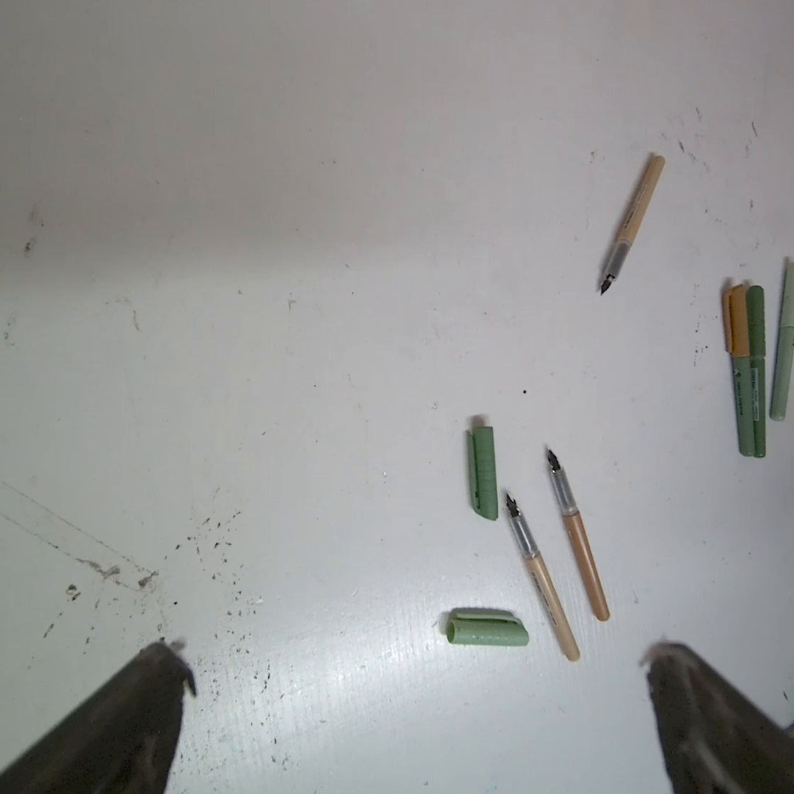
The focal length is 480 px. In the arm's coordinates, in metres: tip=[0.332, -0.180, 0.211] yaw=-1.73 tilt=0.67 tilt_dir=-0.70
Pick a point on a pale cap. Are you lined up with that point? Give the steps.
Pale cap: at (486, 630)
Spot straight below the gripper: (282, 527)
Error right in the picture ≈ 0.128 m
Error up in the picture ≈ -0.068 m
Picture right, in the arm's axes = (cos(yaw), sin(yaw)) = (cos(-1.73), sin(-1.73)) = (-0.159, -0.987)
Picture up, in the arm's axes = (-sin(yaw), cos(yaw)) = (0.987, -0.159)
Move = error right × picture right + error up × picture up = 0.128 × (-0.159, -0.987) + (-0.068) × (0.987, -0.159) = (-0.087, -0.116) m
Goal = tip + move = (0.332, -0.180) + (-0.087, -0.116) = (0.245, -0.296) m
Distance to move = √((-0.087)² + (-0.116)²) = 0.145 m
Lined up (within 0.02 m)? 0.145 ≥ 0.02, so no
